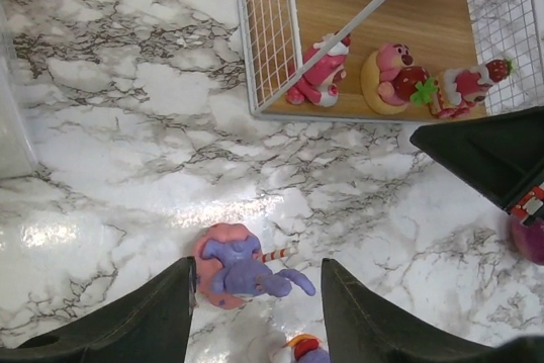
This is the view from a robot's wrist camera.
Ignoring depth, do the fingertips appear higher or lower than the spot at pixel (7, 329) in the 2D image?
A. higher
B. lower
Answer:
A. higher
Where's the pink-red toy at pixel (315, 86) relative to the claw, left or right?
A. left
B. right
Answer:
B. right
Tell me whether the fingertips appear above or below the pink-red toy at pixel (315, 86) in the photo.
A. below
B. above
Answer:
A. below
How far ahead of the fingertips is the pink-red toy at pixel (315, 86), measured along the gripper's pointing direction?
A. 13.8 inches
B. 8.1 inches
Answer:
B. 8.1 inches
